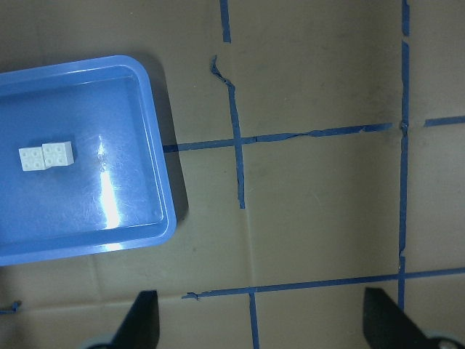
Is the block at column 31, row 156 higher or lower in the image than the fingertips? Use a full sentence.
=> In the image, the block at column 31, row 156 appears higher than the fingertips.
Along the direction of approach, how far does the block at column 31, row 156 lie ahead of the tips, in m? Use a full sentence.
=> Along where the gripper points, the separation between its tips and the block at column 31, row 156 is 0.318 m.
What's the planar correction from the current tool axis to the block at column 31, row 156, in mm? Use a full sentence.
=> The alignment correction needed for the block at column 31, row 156 in the tool frame is 296 mm left and 48 mm up.
